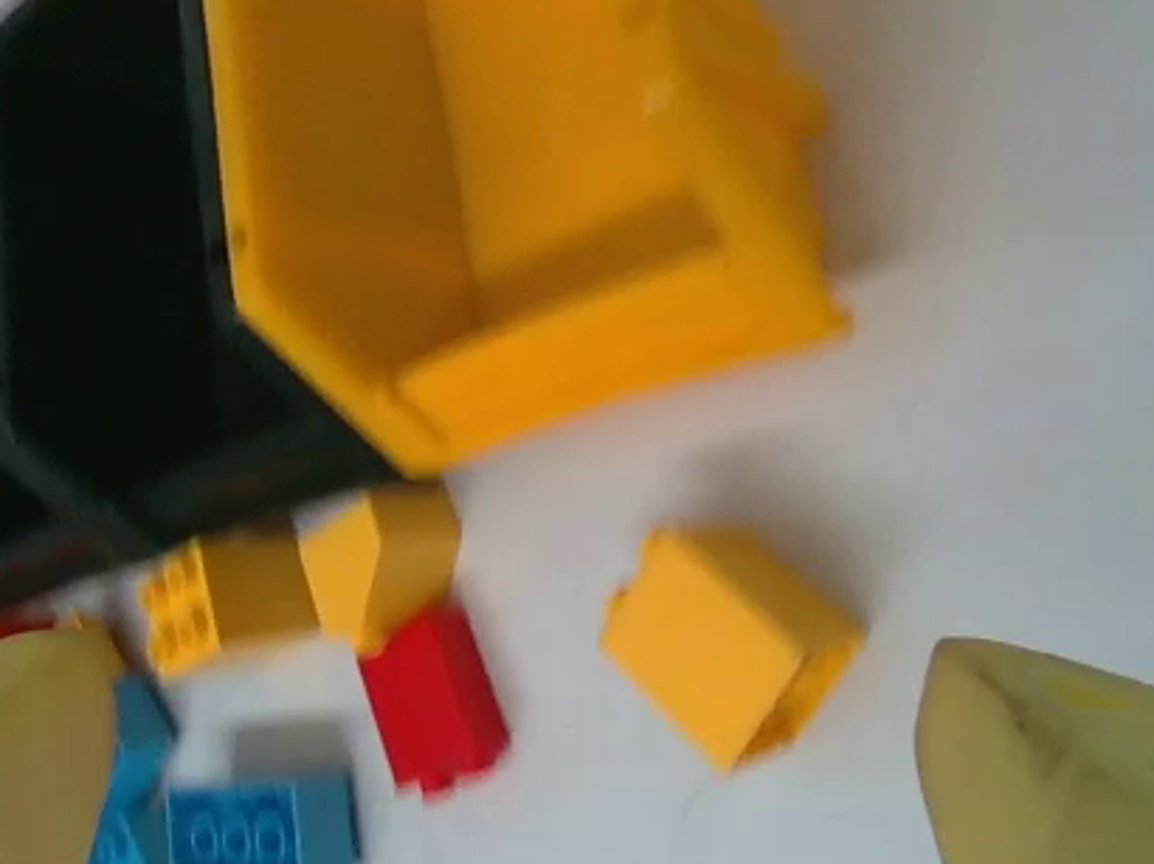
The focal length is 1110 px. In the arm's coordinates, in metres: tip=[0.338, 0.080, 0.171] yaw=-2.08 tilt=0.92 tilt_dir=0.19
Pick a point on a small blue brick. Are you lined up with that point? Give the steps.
Small blue brick: at (277, 840)
Going straight down, the gripper lands at: (1040, 584)
Error right in the image: about -0.207 m
Error up in the image: about -0.081 m
Image right, in the arm's axes = (cos(yaw), sin(yaw)) = (cos(-2.08), sin(-2.08)) = (-0.487, -0.873)
Image up, in the arm's axes = (-sin(yaw), cos(yaw)) = (0.873, -0.487)
Move = error right * image right + error up * image up = -0.207 * (-0.487, -0.873) + (-0.081) * (0.873, -0.487) = (0.030, 0.220) m
New position = tip + move = (0.338, 0.080) + (0.030, 0.220) = (0.368, 0.300) m
Distance to move = sqrt(0.030^2 + 0.220^2) = 0.222 m
Lined up (within 0.02 m)? 0.222 >= 0.02, so no
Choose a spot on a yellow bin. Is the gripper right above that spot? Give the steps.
Yellow bin: at (516, 116)
Going straight down, the gripper lands at: (1040, 584)
Error right in the image: about -0.125 m
Error up in the image: about 0.121 m
Image right, in the arm's axes = (cos(yaw), sin(yaw)) = (cos(-2.08), sin(-2.08)) = (-0.487, -0.873)
Image up, in the arm's axes = (-sin(yaw), cos(yaw)) = (0.873, -0.487)
Move = error right * image right + error up * image up = -0.125 * (-0.487, -0.873) + 0.121 * (0.873, -0.487) = (0.167, 0.050) m
New position = tip + move = (0.338, 0.080) + (0.167, 0.050) = (0.505, 0.130) m
Distance to move = sqrt(0.167^2 + 0.050^2) = 0.174 m
Lined up (within 0.02 m)? 0.174 >= 0.02, so no
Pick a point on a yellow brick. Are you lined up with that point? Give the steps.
Yellow brick: at (721, 631)
Going straight down, the gripper lands at: (1040, 584)
Error right in the image: about -0.054 m
Error up in the image: about -0.011 m
Image right, in the arm's axes = (cos(yaw), sin(yaw)) = (cos(-2.08), sin(-2.08)) = (-0.487, -0.873)
Image up, in the arm's axes = (-sin(yaw), cos(yaw)) = (0.873, -0.487)
Move = error right * image right + error up * image up = -0.054 * (-0.487, -0.873) + (-0.011) * (0.873, -0.487) = (0.017, 0.052) m
New position = tip + move = (0.338, 0.080) + (0.017, 0.052) = (0.355, 0.132) m
Distance to move = sqrt(0.017^2 + 0.052^2) = 0.055 m
Lined up (within 0.02 m)? 0.055 >= 0.02, so no
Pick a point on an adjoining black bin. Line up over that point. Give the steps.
Adjoining black bin: at (66, 406)
Going straight down, the gripper lands at: (1040, 584)
Error right in the image: about -0.259 m
Error up in the image: about 0.043 m
Image right, in the arm's axes = (cos(yaw), sin(yaw)) = (cos(-2.08), sin(-2.08)) = (-0.487, -0.873)
Image up, in the arm's axes = (-sin(yaw), cos(yaw)) = (0.873, -0.487)
Move = error right * image right + error up * image up = -0.259 * (-0.487, -0.873) + 0.043 * (0.873, -0.487) = (0.164, 0.205) m
New position = tip + move = (0.338, 0.080) + (0.164, 0.205) = (0.502, 0.285) m
Distance to move = sqrt(0.164^2 + 0.205^2) = 0.263 m
Already lined up (within 0.02 m)? 0.263 >= 0.02, so no
